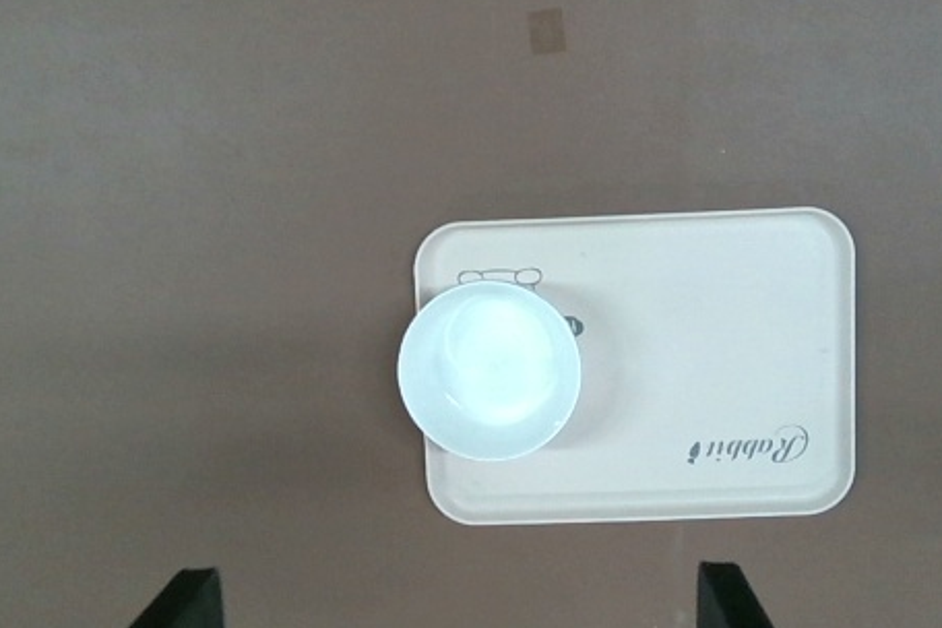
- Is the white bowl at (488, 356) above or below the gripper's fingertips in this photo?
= Above.
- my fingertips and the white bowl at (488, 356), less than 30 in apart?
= Yep.
